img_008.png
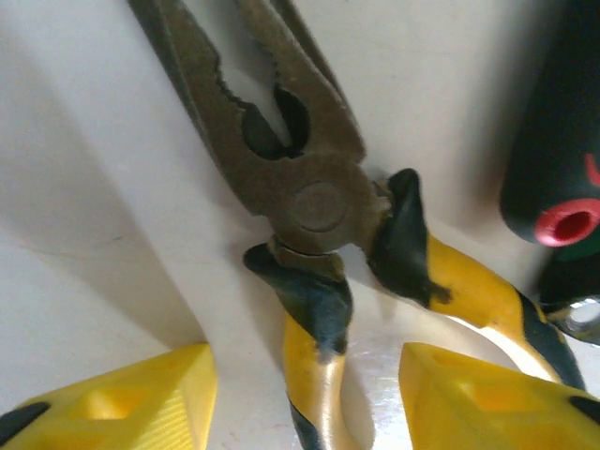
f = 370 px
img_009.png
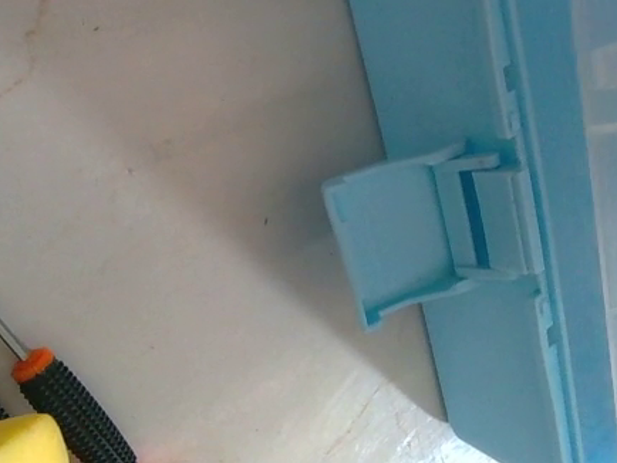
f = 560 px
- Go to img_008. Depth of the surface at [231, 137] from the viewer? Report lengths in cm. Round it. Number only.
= 6
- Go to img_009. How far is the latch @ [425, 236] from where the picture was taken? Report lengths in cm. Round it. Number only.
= 19
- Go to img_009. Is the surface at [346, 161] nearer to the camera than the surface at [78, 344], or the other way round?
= surface at [78, 344]
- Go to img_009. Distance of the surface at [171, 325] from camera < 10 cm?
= No.
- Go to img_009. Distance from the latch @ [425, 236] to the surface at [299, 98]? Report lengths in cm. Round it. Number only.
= 6
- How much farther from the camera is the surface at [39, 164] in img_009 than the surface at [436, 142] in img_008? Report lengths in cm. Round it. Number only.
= 9
